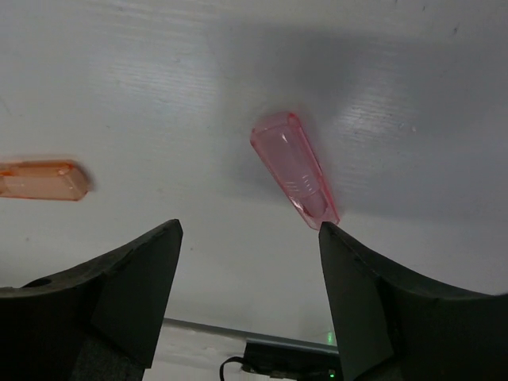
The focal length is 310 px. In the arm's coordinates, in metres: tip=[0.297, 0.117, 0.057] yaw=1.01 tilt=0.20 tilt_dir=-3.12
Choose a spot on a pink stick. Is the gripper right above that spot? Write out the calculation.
Pink stick: at (296, 169)
Spot straight below the gripper: (260, 170)
Offset right in the image ≈ 0.021 m
Offset up in the image ≈ 0.008 m
Image right, in the arm's axes = (cos(yaw), sin(yaw)) = (cos(1.01), sin(1.01)) = (0.532, 0.847)
Image up, in the arm's axes = (-sin(yaw), cos(yaw)) = (-0.847, 0.532)
Move = offset right * image right + offset up * image up = 0.021 * (0.532, 0.847) + 0.008 * (-0.847, 0.532) = (0.004, 0.022) m
New position = tip + move = (0.297, 0.117) + (0.004, 0.022) = (0.301, 0.139) m
Distance to move = sqrt(0.004^2 + 0.022^2) = 0.022 m
Lined up (within 0.02 m)? 0.022 >= 0.02, so no
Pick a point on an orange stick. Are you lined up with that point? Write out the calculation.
Orange stick: at (44, 181)
Spot straight below the gripper: (260, 170)
Offset right in the image ≈ -0.134 m
Offset up in the image ≈ -0.010 m
Image right, in the arm's axes = (cos(yaw), sin(yaw)) = (cos(1.01), sin(1.01)) = (0.532, 0.847)
Image up, in the arm's axes = (-sin(yaw), cos(yaw)) = (-0.847, 0.532)
Move = offset right * image right + offset up * image up = -0.134 * (0.532, 0.847) + (-0.010) * (-0.847, 0.532) = (-0.063, -0.119) m
New position = tip + move = (0.297, 0.117) + (-0.063, -0.119) = (0.234, -0.002) m
Distance to move = sqrt((-0.063)^2 + (-0.119)^2) = 0.135 m
Lined up (within 0.02 m)? 0.135 >= 0.02, so no
